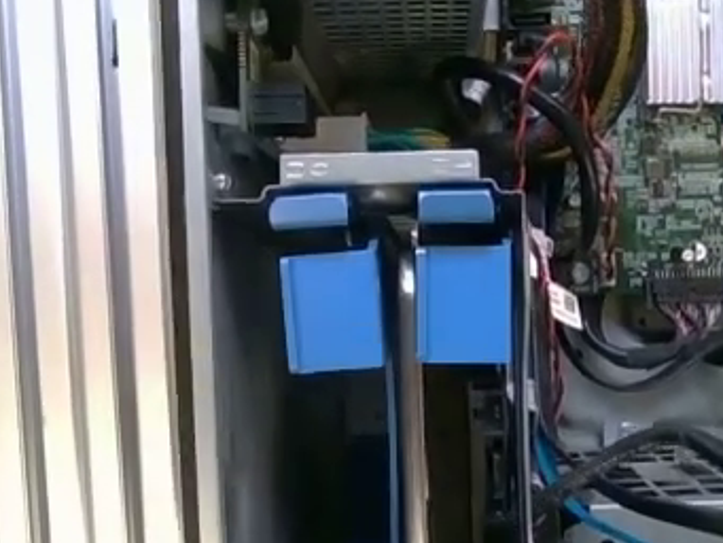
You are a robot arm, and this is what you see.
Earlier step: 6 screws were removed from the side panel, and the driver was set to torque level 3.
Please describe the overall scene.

The photo shows the interior of what appears to be a computer case, with two blue latch-like pieces held in a metal bracket near the centre. A circuit board and numerous cables occupy the right side, while a ridged, light-coloured surface runs along the left.

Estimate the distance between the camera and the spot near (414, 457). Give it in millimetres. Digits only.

193

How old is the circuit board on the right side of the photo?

The photo cannot show its age.

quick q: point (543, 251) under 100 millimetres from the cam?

no

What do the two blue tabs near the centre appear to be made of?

They appear to be plastic.

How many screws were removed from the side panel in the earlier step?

6 screws.

